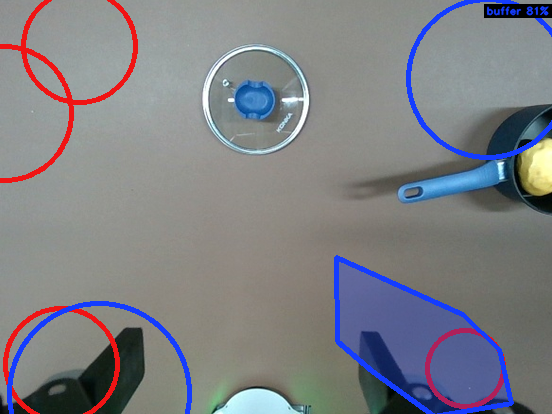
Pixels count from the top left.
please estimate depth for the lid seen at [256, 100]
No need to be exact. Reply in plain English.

Depth: 55 centimetres.

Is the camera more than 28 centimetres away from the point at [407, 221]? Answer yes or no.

Yes.

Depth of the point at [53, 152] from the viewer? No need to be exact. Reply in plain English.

Approximately 62 centimetres.

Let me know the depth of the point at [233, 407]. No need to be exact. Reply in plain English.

Close to 70 centimetres.

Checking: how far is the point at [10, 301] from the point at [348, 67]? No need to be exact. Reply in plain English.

About 74 centimetres apart.

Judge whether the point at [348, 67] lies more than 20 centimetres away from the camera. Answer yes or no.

Yes.

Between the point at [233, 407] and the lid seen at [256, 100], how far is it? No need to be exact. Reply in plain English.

It's about 57 centimetres.

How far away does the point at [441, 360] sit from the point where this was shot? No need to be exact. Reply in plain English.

That's 70 centimetres.

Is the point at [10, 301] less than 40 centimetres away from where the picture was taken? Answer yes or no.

No.

